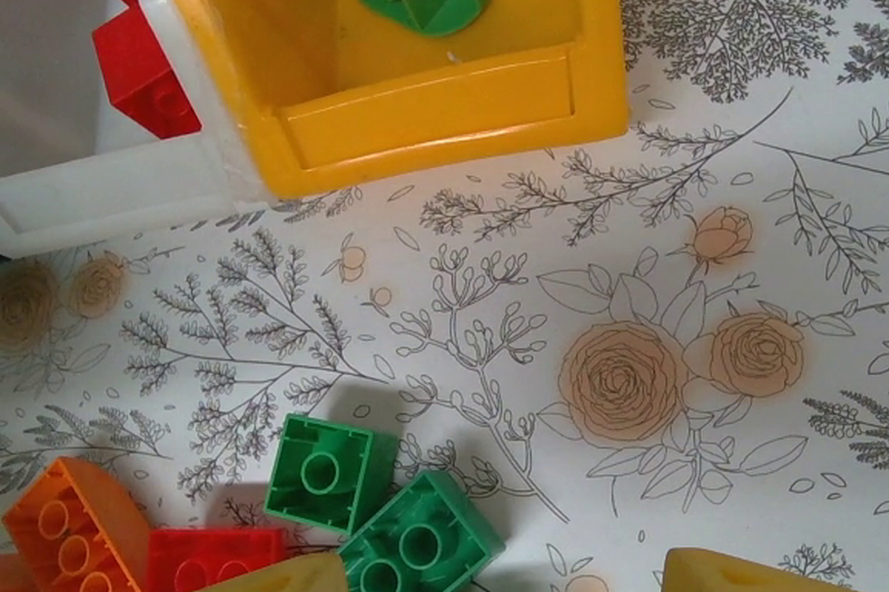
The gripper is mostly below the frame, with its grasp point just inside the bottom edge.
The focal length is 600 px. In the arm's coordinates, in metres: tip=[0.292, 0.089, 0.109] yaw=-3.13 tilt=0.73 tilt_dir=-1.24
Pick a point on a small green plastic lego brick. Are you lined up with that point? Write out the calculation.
Small green plastic lego brick: pixel (429, 541)
Where the gripper would land if it went straight down: (586, 539)
Error right in the image ≈ -0.045 m
Error up in the image ≈ 0.001 m
Image right, in the arm's axes = (cos(yaw), sin(yaw)) = (cos(-3.13), sin(-3.13)) = (-1.000, -0.012)
Image up, in the arm's axes = (-sin(yaw), cos(yaw)) = (0.012, -1.000)
Move = error right × image right + error up × image up = -0.045 × (-1.000, -0.012) + 0.001 × (0.012, -1.000) = (0.045, 0.000) m
Target = tip + move = (0.292, 0.089) + (0.045, 0.000) = (0.337, 0.089) m
Length of the move = √(0.045² + 0.000²) = 0.045 m
Lined up (within 0.02 m)? 0.045 ≥ 0.02, so no
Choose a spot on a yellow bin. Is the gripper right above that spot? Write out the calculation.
Yellow bin: pixel (341, 96)
Where the gripper would land if it went straight down: (586, 539)
Error right in the image ≈ -0.062 m
Error up in the image ≈ 0.134 m
Image right, in the arm's axes = (cos(yaw), sin(yaw)) = (cos(-3.13), sin(-3.13)) = (-1.000, -0.012)
Image up, in the arm's axes = (-sin(yaw), cos(yaw)) = (0.012, -1.000)
Move = error right × image right + error up × image up = -0.062 × (-1.000, -0.012) + 0.134 × (0.012, -1.000) = (0.064, -0.133) m
Target = tip + move = (0.292, 0.089) + (0.064, -0.133) = (0.356, -0.044) m
Length of the move = √(0.064² + (-0.133)²) = 0.148 m
Lined up (within 0.02 m)? 0.148 ≥ 0.02, so no
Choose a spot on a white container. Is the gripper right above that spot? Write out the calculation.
White container: pixel (87, 176)
Where the gripper would land if it went straight down: (586, 539)
Error right in the image ≈ -0.163 m
Error up in the image ≈ 0.124 m
Image right, in the arm's axes = (cos(yaw), sin(yaw)) = (cos(-3.13), sin(-3.13)) = (-1.000, -0.012)
Image up, in the arm's axes = (-sin(yaw), cos(yaw)) = (0.012, -1.000)
Move = error right × image right + error up × image up = -0.163 × (-1.000, -0.012) + 0.124 × (0.012, -1.000) = (0.164, -0.122) m
Target = tip + move = (0.292, 0.089) + (0.164, -0.122) = (0.456, -0.033) m
Length of the move = √(0.164² + (-0.122)²) = 0.204 m
Lined up (within 0.02 m)? 0.204 ≥ 0.02, so no
